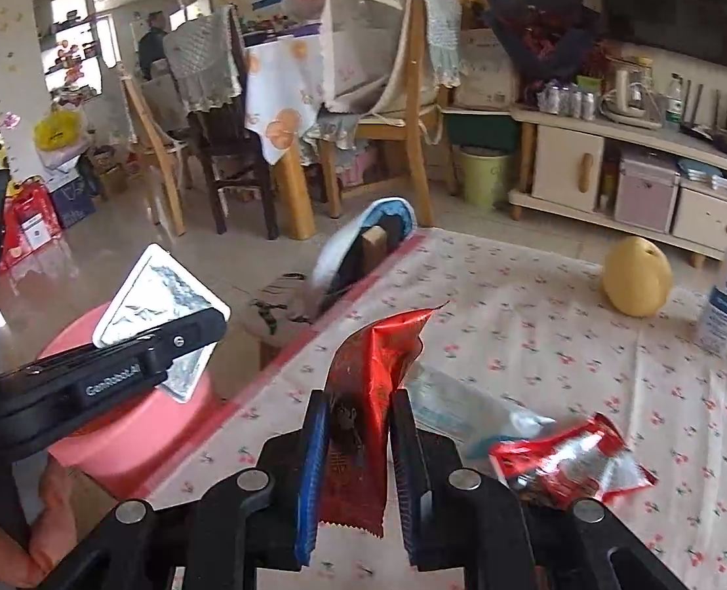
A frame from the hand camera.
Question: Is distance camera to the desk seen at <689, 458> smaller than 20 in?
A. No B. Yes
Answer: B

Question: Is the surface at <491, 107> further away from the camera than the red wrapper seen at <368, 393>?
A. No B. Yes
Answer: B

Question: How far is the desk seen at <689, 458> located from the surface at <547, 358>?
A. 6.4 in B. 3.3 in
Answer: A

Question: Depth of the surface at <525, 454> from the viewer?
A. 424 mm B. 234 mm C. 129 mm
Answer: B

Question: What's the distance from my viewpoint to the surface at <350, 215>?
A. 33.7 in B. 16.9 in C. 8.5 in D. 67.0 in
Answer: D

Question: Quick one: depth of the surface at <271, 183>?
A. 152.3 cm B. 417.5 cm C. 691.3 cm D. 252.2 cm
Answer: A

